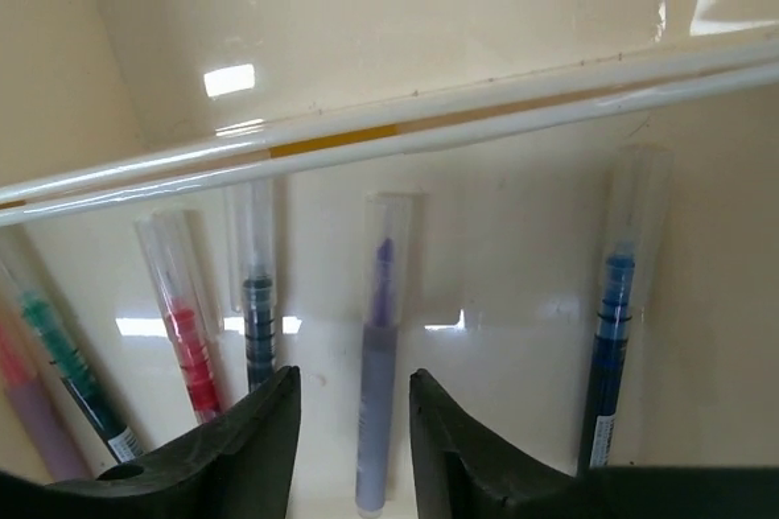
Hey, is the hand aimed at the blue pen @ (642, 174) to within about 5cm?
no
if the hand moves 2cm straight ahead, does it still fall short of the pink pen @ (164, 231)
yes
How much lateral travel brings the tool tip in line with the purple pen @ (390, 210) (cm)? Reply in plain English.
Something like 1.0cm to the right.
In the left-right direction, how far is the pink pen @ (164, 231) from the fingers (cm)? Reply in plain English.
That's 5.8cm to the left.
How far away along the pointing direction is the purple pen @ (390, 210) from the gripper fingertips (cm)? Reply in plain English.
Around 4.0cm forward.
